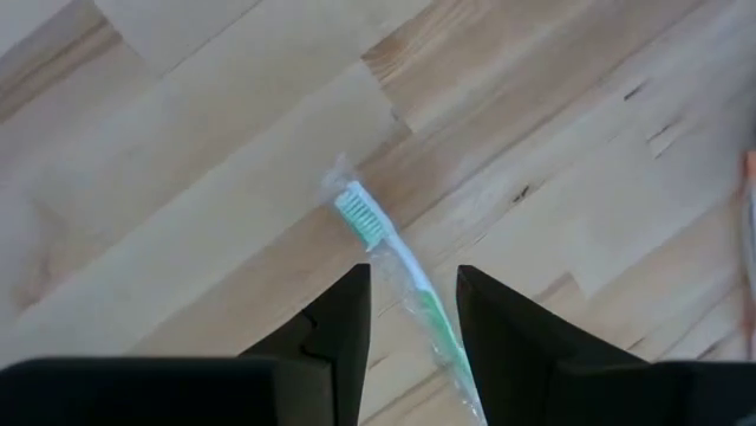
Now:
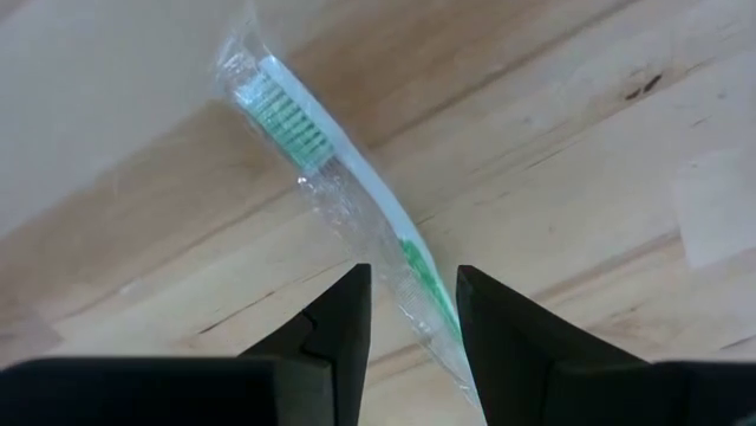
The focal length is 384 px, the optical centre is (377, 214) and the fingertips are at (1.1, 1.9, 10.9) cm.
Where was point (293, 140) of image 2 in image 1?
[365, 227]
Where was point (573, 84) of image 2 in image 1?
[483, 198]
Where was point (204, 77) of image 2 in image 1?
[312, 191]
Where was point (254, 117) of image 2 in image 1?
[345, 214]
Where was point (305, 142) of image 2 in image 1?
[371, 228]
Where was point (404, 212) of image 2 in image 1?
[422, 271]
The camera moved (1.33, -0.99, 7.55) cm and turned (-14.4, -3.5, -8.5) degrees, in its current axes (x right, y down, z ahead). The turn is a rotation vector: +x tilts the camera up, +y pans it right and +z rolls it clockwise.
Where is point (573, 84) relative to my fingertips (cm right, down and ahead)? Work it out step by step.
Match in image 1: (483, 198)
Lens distortion: small
Without the rotation = (483, 198) rotated by (14.4, 3.5, 8.5) degrees = (522, 116)
Shift in x = 522 - 573 = -51 px
Pixels from centre = 522 - 377 = 145 px
Depth = (focal length * move right - pixels from centre * move ahead) / shift = (384 * 1.33 - 145 * 7.55) / (-51) = (510.72 - 1094.75) / (-51) = -584.03 / (-51) = 11.5 cm
Right of the camera = (x - centre x) * depth / focal length = (573 - 377) * 11.5 / 384 = 5.9 cm
Down from the camera = (y - centre y) * depth / focal length = (84 - 214) * 11.5 / 384 = -3.9 cm
Offset = (right, down, depth) - fingertips = (5.9, -3.9, 11.5) - (1.1, 1.9, 10.9) = (4.8, -5.8, 0.6) cm
Between the fingers? no
